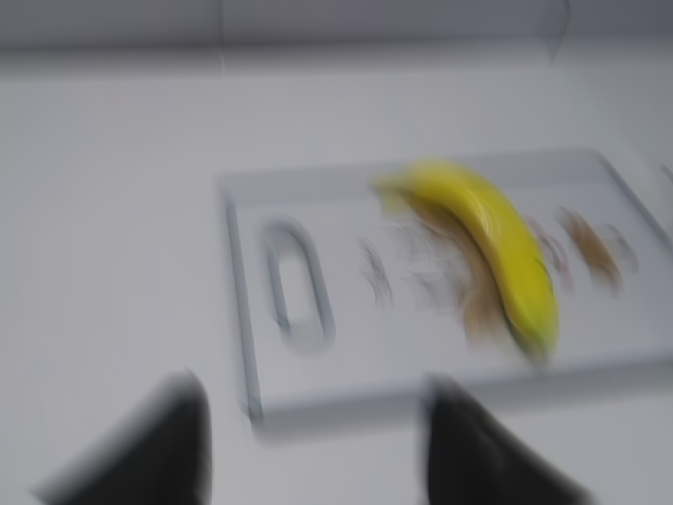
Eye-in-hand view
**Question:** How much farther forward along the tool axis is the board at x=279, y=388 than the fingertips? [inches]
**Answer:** The approach depth from the fingertips to the board at x=279, y=388 is about 9.4 inches.

